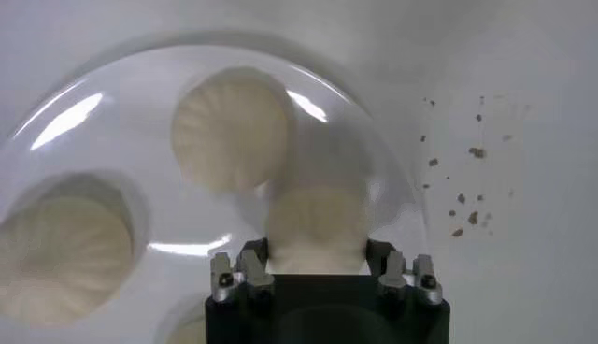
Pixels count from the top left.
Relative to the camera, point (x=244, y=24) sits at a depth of 239mm.
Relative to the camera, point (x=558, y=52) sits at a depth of 269mm.
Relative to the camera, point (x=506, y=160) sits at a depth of 267mm.
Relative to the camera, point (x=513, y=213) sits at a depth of 269mm.
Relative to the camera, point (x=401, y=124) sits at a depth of 255mm.
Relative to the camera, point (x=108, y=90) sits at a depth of 208mm.
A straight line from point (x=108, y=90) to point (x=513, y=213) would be 338mm long.
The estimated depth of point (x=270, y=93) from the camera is 223mm.
